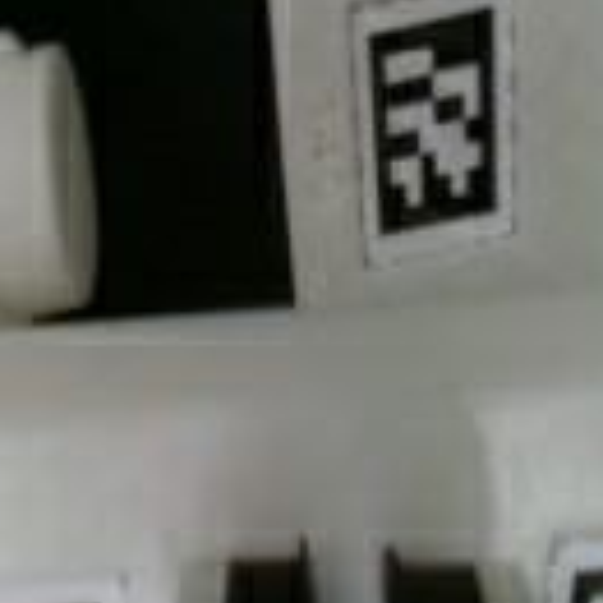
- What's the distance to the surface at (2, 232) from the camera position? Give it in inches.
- 3.5 inches.
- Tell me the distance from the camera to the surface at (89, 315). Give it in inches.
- 5.4 inches.
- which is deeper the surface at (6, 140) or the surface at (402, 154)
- The surface at (402, 154).
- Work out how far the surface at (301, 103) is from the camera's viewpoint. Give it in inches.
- 4.6 inches.
